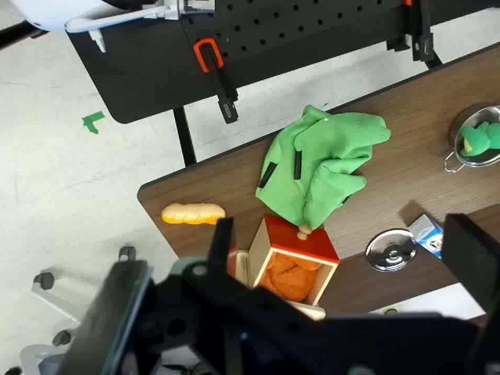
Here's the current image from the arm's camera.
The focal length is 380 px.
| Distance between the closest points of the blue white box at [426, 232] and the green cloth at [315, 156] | 0.148 m |
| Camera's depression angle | 58 degrees |
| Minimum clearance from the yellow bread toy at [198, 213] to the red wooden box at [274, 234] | 0.058 m |
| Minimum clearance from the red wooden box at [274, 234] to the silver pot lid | 0.094 m |
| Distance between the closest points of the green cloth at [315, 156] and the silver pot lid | 0.130 m |
